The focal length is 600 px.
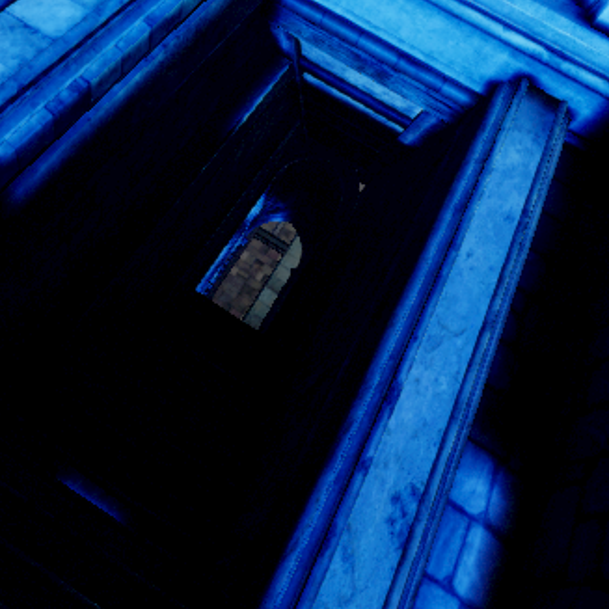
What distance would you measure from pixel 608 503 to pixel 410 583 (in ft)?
3.45

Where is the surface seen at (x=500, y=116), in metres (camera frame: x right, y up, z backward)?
(1.46, 1.46, -4.58)

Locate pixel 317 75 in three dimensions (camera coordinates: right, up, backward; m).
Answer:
(0.15, 3.03, -7.52)

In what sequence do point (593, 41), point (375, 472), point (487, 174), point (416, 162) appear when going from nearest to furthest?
point (375, 472), point (487, 174), point (593, 41), point (416, 162)

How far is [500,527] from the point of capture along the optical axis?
3.63 meters

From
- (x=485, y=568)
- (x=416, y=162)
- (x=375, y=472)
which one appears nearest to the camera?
(x=375, y=472)

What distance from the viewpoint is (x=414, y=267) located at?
3881mm

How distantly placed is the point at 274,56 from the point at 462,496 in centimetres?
563

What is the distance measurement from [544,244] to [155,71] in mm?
3123

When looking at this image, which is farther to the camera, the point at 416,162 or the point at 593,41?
the point at 416,162

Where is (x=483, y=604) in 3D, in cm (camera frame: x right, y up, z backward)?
(88, -149, -343)

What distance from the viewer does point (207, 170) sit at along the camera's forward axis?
6.49m

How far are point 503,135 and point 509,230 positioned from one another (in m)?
0.82

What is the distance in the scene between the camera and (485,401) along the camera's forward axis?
3.92 m

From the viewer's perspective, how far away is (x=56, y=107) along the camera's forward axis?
3.20 metres

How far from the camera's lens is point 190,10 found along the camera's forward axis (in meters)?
4.10

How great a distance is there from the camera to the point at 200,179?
6.42 m

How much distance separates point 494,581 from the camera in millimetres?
3495

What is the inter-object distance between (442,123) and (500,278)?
10.1 feet

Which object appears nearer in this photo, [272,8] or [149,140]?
[149,140]

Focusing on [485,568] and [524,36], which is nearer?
[485,568]

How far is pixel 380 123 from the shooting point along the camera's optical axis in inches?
346

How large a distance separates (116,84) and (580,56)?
11.3 ft
